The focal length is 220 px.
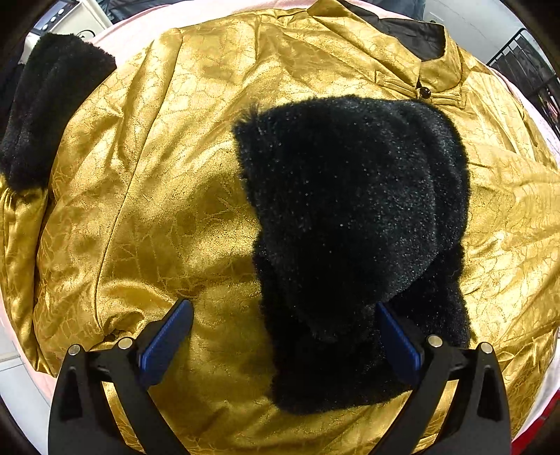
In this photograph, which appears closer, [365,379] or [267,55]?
[365,379]

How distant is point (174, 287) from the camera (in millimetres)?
119

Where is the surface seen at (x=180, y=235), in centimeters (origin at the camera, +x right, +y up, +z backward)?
(-5.9, -0.1, -12.1)

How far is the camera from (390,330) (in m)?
0.08

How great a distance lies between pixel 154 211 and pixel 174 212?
0.047 ft

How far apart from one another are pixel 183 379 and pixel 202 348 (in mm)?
28

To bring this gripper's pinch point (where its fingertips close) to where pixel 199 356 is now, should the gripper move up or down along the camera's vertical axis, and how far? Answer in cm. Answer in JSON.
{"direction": "down", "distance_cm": 4.0}

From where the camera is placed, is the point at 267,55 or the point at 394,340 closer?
the point at 394,340

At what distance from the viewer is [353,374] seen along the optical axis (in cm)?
9.9

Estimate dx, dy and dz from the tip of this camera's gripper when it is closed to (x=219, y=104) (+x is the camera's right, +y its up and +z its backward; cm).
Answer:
(-4.3, 12.9, -0.2)

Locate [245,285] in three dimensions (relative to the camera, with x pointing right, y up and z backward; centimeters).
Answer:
(-1.9, -2.9, -12.1)

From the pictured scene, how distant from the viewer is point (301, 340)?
0.11 m

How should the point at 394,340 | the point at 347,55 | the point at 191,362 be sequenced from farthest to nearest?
the point at 347,55
the point at 191,362
the point at 394,340

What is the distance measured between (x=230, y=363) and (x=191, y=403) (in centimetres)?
4.4

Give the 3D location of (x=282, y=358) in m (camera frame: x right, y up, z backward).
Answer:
(0.002, -0.075, -0.115)

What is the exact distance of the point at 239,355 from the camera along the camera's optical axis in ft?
0.38

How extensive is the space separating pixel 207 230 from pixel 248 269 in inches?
1.31

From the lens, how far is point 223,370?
0.368ft

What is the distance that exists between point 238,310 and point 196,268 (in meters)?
0.04

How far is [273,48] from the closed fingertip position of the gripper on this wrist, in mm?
204

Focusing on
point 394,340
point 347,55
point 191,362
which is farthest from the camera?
point 347,55

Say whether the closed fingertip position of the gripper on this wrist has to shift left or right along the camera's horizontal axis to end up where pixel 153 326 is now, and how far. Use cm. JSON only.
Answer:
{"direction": "left", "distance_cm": 5.5}

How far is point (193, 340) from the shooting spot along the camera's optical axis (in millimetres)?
113

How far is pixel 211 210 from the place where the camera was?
0.406 ft

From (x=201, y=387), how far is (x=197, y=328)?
0.04 meters

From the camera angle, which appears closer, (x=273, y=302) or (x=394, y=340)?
(x=394, y=340)

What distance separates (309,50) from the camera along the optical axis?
0.497ft
